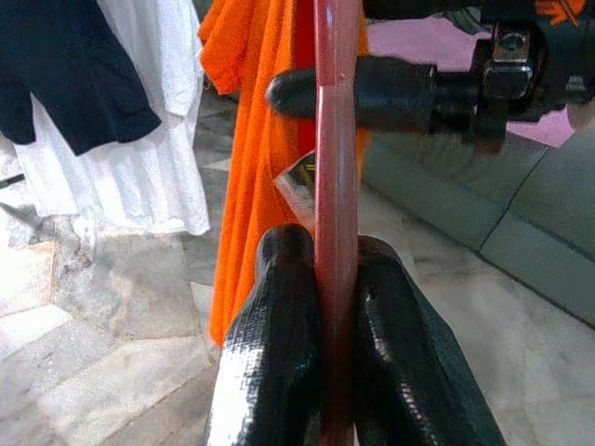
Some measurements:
Q: Camera-wise, the surface at [511, 227] or the pink bar @ [335, 187], which is closer?
A: The pink bar @ [335, 187] is nearer the lens.
Q: Give me the range from the camera to the surface at [285, 133]. Use cm.
A: It's roughly 16.1 cm from the lens.
Q: What's the camera depth reading for the surface at [258, 297], in cm?
A: The camera is 6.5 cm from the surface at [258, 297].
Q: Of the surface at [323, 202] and the surface at [50, 260], which has the smaller depth?
A: I'd say the surface at [323, 202].
Q: Could you estimate how far the surface at [535, 244] is from the camera, in cm?
A: I'd estimate 89.5 cm.
Q: How far is the surface at [520, 242] from where the picture was taken, in cm?
A: Looks like 91.8 cm.
Q: How far is the surface at [520, 242] from the pink bar @ [335, 187], in cm?
A: 100.0 cm
